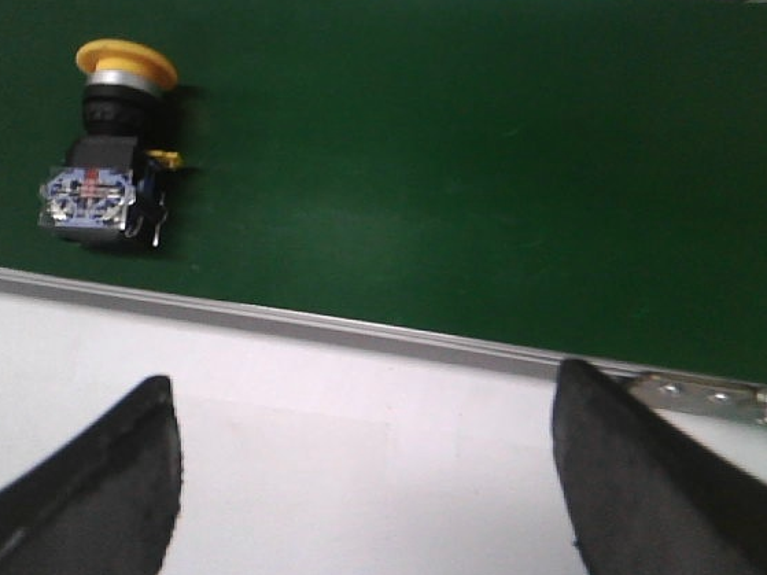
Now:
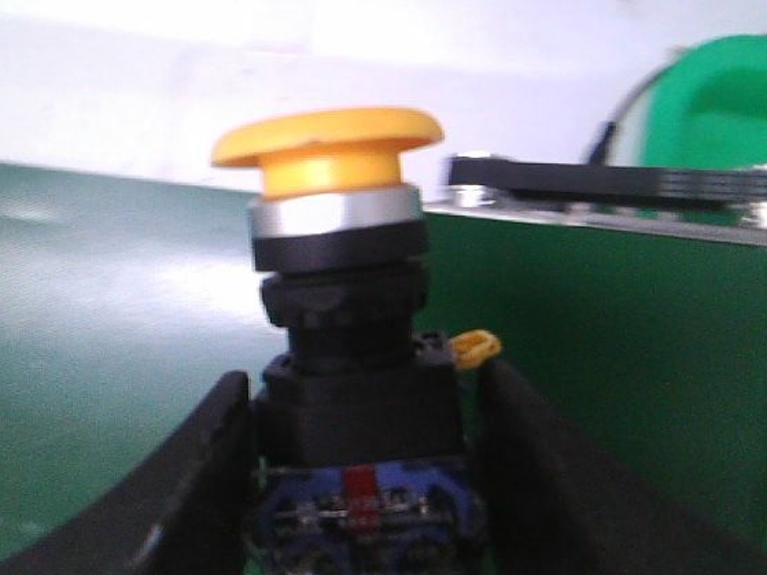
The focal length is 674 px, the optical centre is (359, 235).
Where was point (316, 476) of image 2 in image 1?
on the gripper
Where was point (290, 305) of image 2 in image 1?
moved
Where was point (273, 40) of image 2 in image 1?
out of view
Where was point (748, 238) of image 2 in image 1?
out of view
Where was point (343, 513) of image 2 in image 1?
moved
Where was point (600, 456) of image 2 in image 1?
on the gripper
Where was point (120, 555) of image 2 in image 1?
on the gripper
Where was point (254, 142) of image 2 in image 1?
moved
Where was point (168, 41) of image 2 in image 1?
out of view
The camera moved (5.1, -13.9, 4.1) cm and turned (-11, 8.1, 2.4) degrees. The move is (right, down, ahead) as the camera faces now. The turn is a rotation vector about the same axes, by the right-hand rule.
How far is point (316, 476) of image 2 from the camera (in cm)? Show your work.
In image 1: it moves with the camera, so can't triangulate
Estimated depth ≈ 9.3 cm
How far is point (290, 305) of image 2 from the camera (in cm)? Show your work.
In image 1: it moved, so can't triangulate
Estimated depth ≈ 9.5 cm
